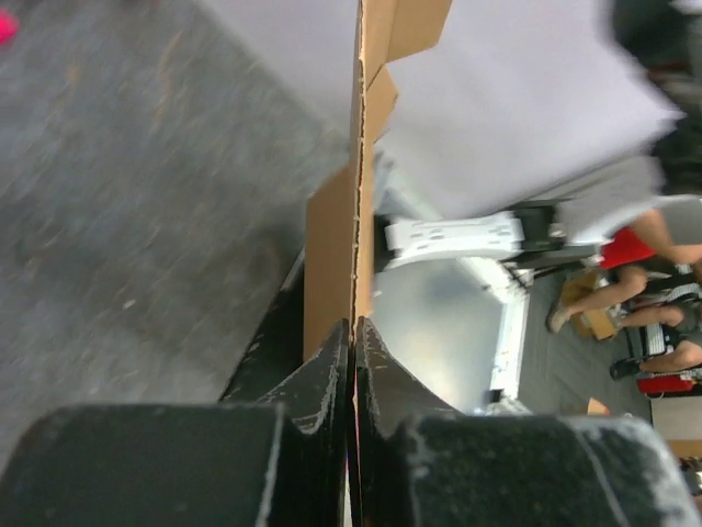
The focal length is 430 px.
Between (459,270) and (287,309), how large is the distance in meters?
0.449

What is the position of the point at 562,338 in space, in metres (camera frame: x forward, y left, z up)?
(2.868, -1.375, -0.494)

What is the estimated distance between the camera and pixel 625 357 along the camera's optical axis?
350.8cm

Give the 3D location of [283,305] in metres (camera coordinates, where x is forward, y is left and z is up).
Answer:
(0.611, 0.104, -0.058)

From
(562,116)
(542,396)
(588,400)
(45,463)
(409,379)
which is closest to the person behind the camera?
(45,463)

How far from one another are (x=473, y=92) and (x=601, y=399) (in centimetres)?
303.5

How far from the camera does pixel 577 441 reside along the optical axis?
0.032m

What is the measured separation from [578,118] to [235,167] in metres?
0.549

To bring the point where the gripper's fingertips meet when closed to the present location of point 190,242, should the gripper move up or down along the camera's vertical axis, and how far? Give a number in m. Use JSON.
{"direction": "up", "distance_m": 0.048}

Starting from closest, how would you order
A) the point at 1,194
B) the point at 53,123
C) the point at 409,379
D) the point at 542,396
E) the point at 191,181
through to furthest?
the point at 409,379, the point at 1,194, the point at 53,123, the point at 191,181, the point at 542,396

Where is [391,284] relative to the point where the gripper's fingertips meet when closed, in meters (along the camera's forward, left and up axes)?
(0.625, -0.062, -0.017)

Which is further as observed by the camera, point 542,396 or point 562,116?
point 542,396

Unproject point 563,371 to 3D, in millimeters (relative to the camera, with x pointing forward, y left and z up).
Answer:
(2754, -1328, -687)

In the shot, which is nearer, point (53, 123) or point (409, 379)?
point (409, 379)

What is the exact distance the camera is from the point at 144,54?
577mm

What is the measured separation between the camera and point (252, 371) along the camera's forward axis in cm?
55.4

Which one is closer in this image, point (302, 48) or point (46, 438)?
point (46, 438)

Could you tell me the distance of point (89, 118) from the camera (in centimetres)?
50.8

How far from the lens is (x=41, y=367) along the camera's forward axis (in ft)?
1.359

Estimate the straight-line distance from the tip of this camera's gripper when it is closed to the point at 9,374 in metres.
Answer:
0.416

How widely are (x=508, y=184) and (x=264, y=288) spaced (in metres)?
0.518

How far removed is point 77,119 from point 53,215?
126 millimetres

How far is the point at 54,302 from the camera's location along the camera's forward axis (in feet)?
1.429

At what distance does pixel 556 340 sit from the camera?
2.812 meters

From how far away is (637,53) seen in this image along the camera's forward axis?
0.327 metres

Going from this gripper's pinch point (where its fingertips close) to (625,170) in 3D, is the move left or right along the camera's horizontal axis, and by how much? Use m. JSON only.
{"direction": "right", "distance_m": 0.317}

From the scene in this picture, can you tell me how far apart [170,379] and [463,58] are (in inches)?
24.44
